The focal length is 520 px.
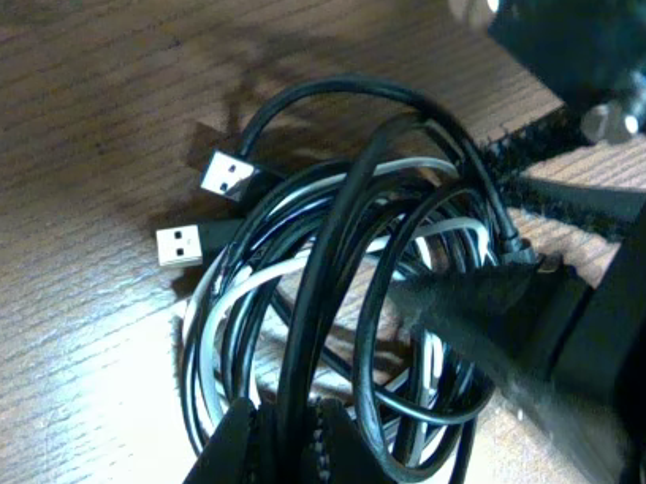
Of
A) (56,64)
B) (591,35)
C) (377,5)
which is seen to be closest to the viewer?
(591,35)

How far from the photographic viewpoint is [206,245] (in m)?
0.155

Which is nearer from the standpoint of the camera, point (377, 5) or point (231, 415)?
point (231, 415)

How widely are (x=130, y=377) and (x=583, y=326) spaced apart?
5.11 inches

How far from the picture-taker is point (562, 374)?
84mm

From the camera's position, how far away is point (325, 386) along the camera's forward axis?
17.8 centimetres

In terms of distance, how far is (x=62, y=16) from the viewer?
5.51 inches

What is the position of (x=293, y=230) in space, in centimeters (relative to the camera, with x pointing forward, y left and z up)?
(15.3, 0.9, 0.3)

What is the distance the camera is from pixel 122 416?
0.159 meters

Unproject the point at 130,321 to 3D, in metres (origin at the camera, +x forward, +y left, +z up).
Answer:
(0.157, 0.060, -0.025)

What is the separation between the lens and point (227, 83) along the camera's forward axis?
0.159 metres

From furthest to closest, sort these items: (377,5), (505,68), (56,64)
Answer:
(505,68) > (377,5) > (56,64)

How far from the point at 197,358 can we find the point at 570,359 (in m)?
0.104

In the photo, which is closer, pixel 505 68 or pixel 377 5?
pixel 377 5

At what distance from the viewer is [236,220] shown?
0.518ft

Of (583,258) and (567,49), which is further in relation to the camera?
(583,258)

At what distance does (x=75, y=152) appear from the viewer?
0.476 ft

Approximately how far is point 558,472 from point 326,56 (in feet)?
0.657

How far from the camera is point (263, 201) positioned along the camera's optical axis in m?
0.150

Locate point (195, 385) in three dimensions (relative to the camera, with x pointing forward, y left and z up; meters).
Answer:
(0.159, 0.040, -0.045)

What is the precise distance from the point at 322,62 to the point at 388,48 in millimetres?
25

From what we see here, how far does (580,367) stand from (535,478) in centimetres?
17.4

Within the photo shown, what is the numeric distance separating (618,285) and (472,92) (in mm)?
124
